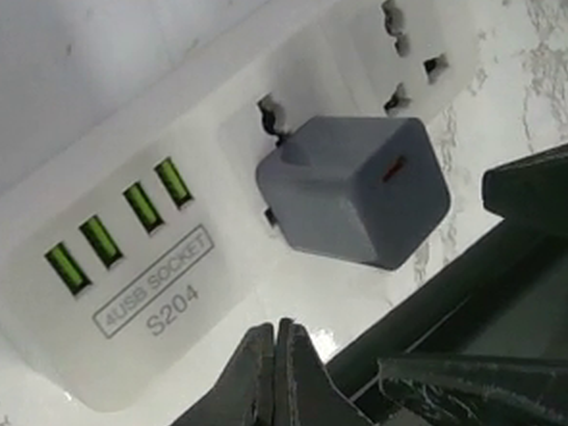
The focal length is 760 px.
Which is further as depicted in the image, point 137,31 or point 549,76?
point 549,76

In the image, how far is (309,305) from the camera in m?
0.25

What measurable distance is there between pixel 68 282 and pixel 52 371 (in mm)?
20

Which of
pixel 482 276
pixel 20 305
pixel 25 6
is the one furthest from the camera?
pixel 482 276

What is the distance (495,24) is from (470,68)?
2.48 inches

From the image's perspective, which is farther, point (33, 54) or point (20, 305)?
point (33, 54)

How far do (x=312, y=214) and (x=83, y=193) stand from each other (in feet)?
0.17

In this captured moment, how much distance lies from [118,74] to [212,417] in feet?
0.40

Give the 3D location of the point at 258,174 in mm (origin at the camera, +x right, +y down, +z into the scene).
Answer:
(-6, -9, 187)

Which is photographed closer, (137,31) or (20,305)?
(20,305)

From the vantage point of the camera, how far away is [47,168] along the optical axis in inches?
7.16

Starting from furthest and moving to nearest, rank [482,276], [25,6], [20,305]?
[482,276]
[25,6]
[20,305]

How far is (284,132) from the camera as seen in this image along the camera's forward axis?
19.3cm

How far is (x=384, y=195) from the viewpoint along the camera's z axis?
0.557ft

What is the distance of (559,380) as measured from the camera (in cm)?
12.7

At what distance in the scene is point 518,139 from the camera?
12.16 inches

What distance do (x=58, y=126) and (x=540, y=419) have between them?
0.421 ft

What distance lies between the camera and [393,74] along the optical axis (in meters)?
0.21

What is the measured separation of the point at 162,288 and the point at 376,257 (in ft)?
0.16

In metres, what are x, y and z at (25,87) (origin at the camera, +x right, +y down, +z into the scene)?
(-0.061, -0.030, 0.180)

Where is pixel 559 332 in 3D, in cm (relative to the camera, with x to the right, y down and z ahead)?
(12.7, 5.5, 34.7)

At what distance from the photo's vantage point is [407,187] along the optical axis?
17.5cm

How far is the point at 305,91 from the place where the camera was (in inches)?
7.68
